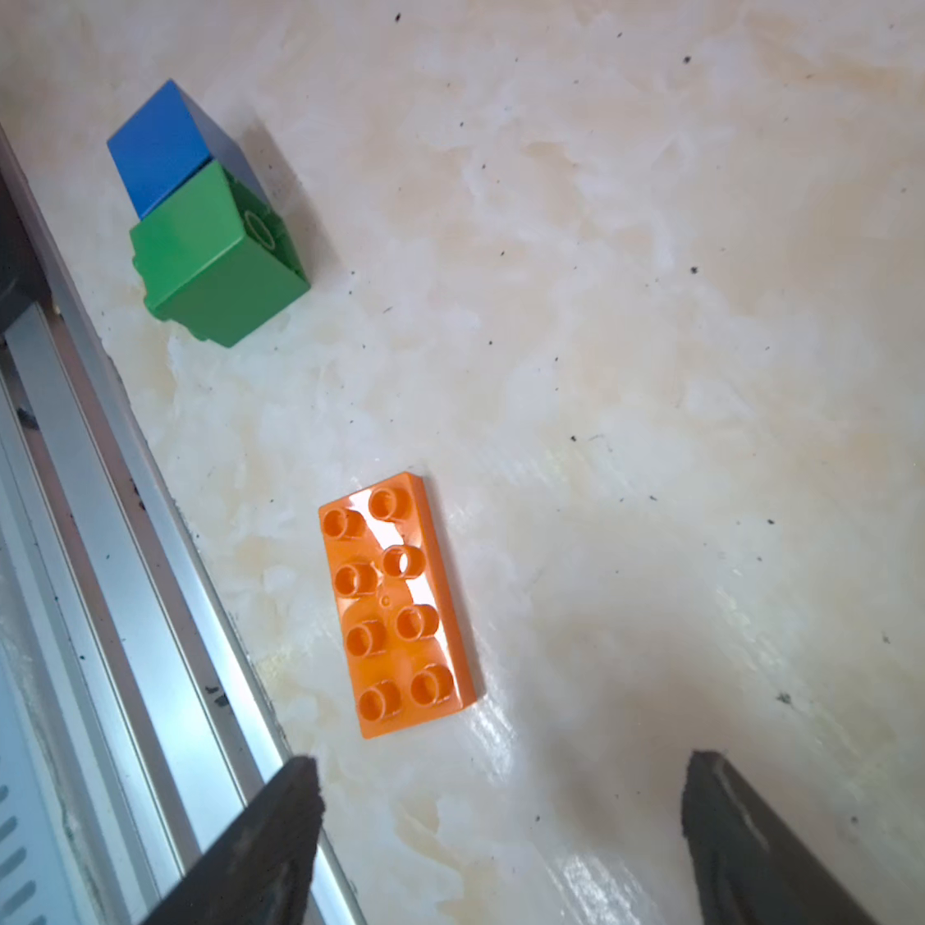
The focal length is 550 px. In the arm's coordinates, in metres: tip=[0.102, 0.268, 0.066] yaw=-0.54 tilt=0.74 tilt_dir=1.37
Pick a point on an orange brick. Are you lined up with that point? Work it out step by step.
Orange brick: pixel (408, 665)
Where the gripper would land if lowered straight down: (559, 727)
Error right in the picture: about -0.040 m
Error up in the picture: about 0.014 m
Picture right, in the arm's axes = (cos(yaw), sin(yaw)) = (cos(-0.54), sin(-0.54)) = (0.858, -0.514)
Picture up, in the arm's axes = (-sin(yaw), cos(yaw)) = (0.514, 0.858)
Move = error right * picture right + error up * picture up = -0.040 * (0.858, -0.514) + 0.014 * (0.514, 0.858) = (-0.027, 0.033) m
Target = tip + move = (0.102, 0.268) + (-0.027, 0.033) = (0.075, 0.301) m
Length of the move = sqrt((-0.027)^2 + 0.033^2) = 0.043 m
Lined up (within 0.02 m)? 0.043 >= 0.02, so no
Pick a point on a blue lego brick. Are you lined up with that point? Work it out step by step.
Blue lego brick: pixel (167, 141)
Where the gripper would land if lowered straight down: (559, 727)
Error right in the picture: about -0.121 m
Error up in the picture: about 0.167 m
Picture right, in the arm's axes = (cos(yaw), sin(yaw)) = (cos(-0.54), sin(-0.54)) = (0.858, -0.514)
Picture up, in the arm's axes = (-sin(yaw), cos(yaw)) = (0.514, 0.858)
Move = error right * picture right + error up * picture up = -0.121 * (0.858, -0.514) + 0.167 * (0.514, 0.858) = (-0.018, 0.205) m
Target = tip + move = (0.102, 0.268) + (-0.018, 0.205) = (0.084, 0.473) m
Length of the move = sqrt((-0.018)^2 + 0.205^2) = 0.206 m
Lined up (within 0.02 m)? 0.206 >= 0.02, so no
